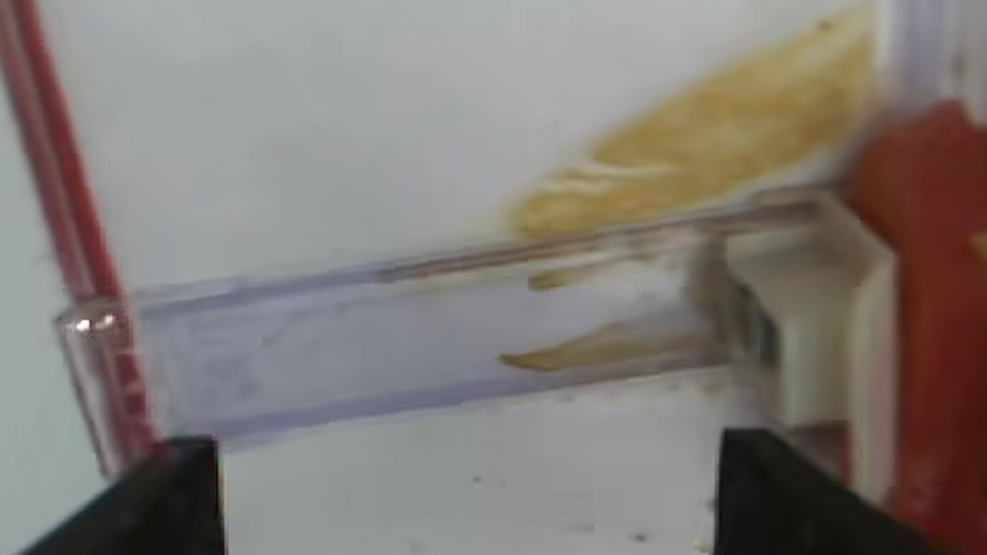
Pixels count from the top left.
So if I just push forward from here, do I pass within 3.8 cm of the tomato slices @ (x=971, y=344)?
No
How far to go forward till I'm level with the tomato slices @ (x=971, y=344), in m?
0.037
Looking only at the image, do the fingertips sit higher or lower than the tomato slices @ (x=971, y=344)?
Lower
